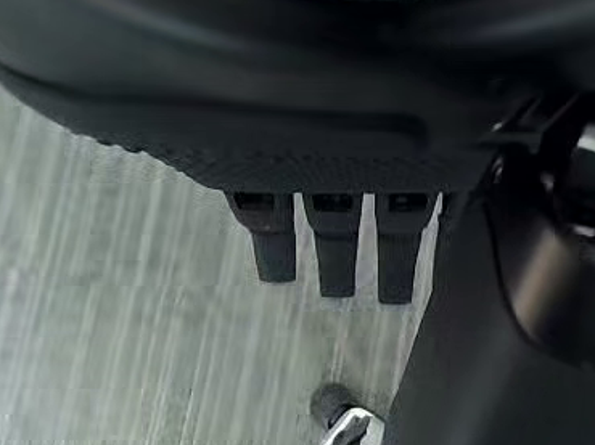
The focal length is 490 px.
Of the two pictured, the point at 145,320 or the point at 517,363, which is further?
the point at 145,320

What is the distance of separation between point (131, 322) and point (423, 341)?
59.6 cm

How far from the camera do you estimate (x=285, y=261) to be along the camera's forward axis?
0.17m

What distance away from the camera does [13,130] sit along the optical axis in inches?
27.30

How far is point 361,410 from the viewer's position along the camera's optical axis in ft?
1.74

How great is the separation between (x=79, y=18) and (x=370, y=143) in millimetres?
34

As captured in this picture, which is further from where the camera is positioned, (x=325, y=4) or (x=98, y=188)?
(x=98, y=188)

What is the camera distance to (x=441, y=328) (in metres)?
0.07

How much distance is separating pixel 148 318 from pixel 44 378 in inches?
5.64

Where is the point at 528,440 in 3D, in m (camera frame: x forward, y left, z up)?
(0.056, -0.029, -0.028)

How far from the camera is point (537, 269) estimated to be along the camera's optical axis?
0.169ft

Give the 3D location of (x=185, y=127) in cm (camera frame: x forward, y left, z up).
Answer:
(6.5, 1.3, 1.1)

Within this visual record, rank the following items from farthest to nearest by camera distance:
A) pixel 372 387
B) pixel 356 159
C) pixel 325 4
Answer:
1. pixel 372 387
2. pixel 356 159
3. pixel 325 4

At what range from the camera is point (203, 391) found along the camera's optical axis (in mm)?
588

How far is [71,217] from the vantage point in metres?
0.66

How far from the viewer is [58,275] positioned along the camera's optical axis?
64.5 cm

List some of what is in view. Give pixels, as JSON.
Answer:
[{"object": "grey floor", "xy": [26, 355]}]

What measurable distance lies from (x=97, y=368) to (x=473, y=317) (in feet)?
2.08
